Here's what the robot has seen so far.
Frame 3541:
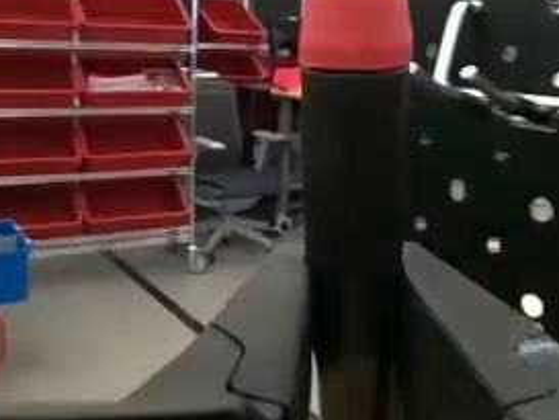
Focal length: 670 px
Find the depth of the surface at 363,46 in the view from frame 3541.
Looks like 80 millimeters.
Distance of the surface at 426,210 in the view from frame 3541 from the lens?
The camera is 197 millimeters from the surface at 426,210 in the view from frame 3541.
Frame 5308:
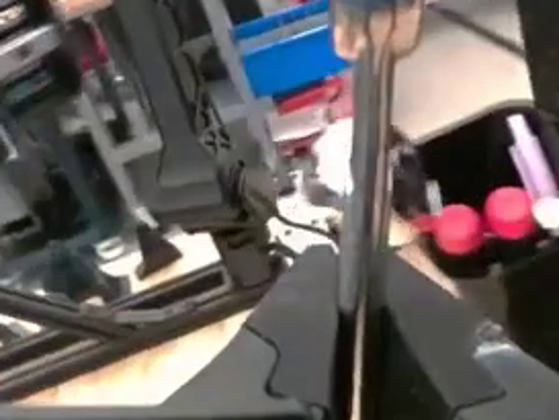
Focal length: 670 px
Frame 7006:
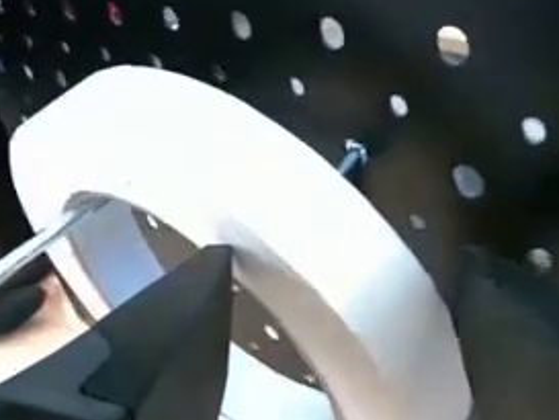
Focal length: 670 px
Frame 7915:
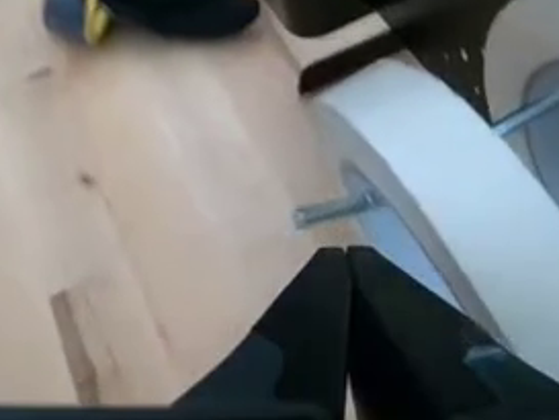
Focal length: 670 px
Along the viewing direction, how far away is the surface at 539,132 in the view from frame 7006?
Maybe 101 millimeters.
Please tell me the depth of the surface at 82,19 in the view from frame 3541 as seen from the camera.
Close to 3149 millimeters.
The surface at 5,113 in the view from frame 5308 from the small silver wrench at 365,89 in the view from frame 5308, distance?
Approximately 220 millimeters.
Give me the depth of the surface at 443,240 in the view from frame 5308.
210 millimeters, roughly.
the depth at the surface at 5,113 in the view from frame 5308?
Approximately 256 millimeters.
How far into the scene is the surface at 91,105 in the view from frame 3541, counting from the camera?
Somewhere near 3215 millimeters.
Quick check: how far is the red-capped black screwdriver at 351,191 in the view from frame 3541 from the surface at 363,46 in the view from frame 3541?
19 millimeters or so.
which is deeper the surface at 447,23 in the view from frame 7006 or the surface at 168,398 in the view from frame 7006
It would be the surface at 447,23 in the view from frame 7006.
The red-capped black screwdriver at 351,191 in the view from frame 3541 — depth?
Roughly 86 millimeters from the viewpoint.
